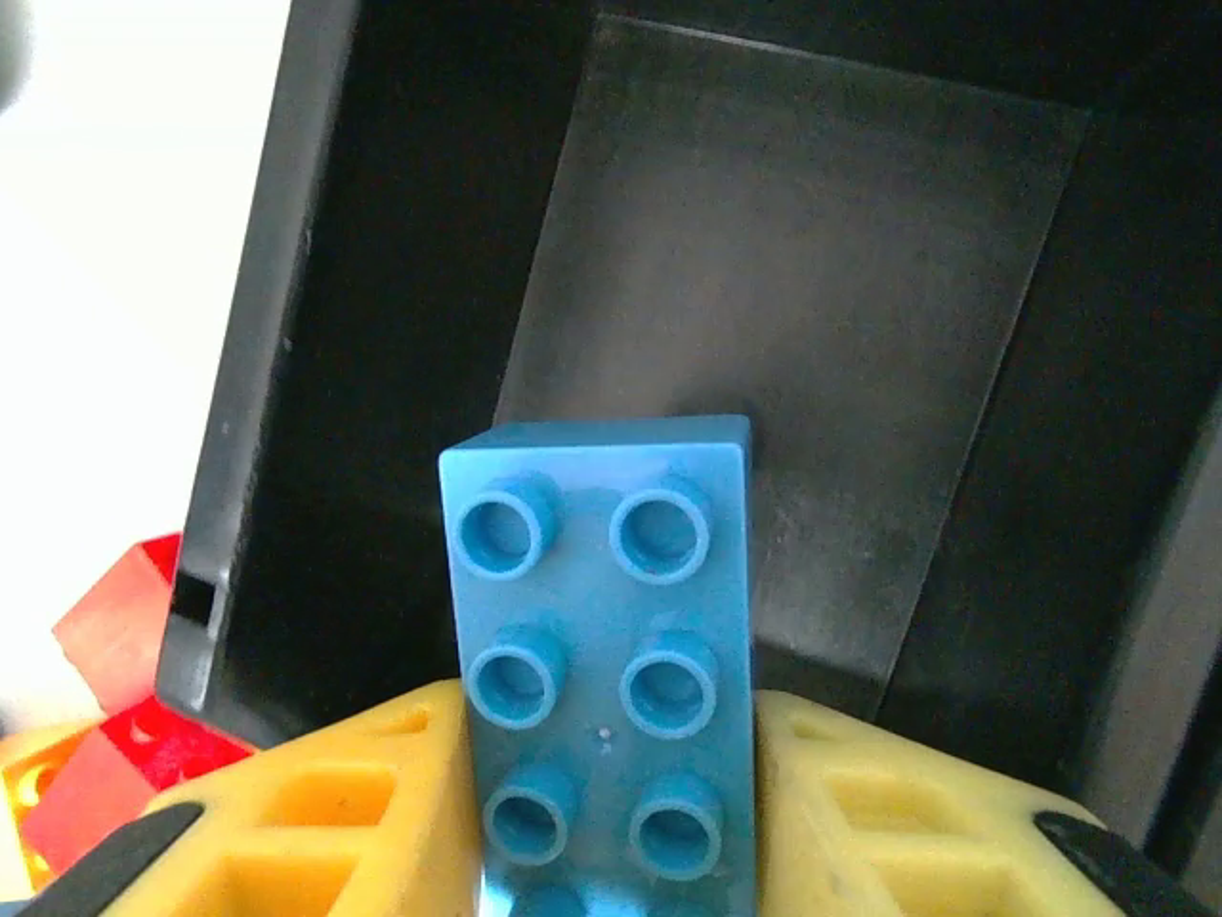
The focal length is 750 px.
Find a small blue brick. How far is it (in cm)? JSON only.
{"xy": [596, 535], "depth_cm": 7.4}
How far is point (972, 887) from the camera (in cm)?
5.9
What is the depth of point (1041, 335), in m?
0.132
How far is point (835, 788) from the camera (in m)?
0.070
